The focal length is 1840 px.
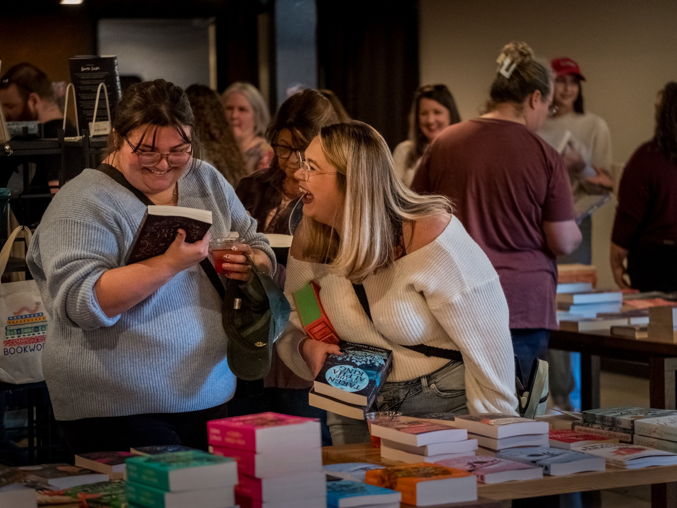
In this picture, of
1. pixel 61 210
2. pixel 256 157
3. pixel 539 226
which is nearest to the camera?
pixel 61 210

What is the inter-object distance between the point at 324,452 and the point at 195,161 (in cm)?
86

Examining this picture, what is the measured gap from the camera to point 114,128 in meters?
4.45

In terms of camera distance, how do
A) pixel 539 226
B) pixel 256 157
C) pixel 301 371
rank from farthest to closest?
pixel 256 157 > pixel 539 226 > pixel 301 371

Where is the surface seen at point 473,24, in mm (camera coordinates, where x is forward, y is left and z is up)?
(15565, -1138, 1938)

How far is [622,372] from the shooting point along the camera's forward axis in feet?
46.2

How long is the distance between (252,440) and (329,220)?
175cm

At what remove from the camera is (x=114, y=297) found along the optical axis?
13.5 ft

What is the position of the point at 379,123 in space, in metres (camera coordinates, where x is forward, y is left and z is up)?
(16.12, -0.36, 1.14)

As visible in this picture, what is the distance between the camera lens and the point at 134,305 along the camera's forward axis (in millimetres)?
4301

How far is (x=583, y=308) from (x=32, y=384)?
297 cm

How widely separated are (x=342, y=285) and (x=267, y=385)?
116 cm

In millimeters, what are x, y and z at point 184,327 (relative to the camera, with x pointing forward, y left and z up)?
(4475, 375, -178)

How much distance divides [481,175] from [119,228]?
281cm

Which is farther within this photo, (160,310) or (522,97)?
(522,97)

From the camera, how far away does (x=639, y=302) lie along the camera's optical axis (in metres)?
8.56

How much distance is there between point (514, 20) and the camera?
1483 centimetres

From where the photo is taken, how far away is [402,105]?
16.1m

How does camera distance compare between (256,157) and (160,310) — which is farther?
(256,157)

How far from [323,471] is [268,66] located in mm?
13158

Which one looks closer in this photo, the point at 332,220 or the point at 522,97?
the point at 332,220

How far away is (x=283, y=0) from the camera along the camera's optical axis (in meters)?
15.8

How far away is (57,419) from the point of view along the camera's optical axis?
449 cm
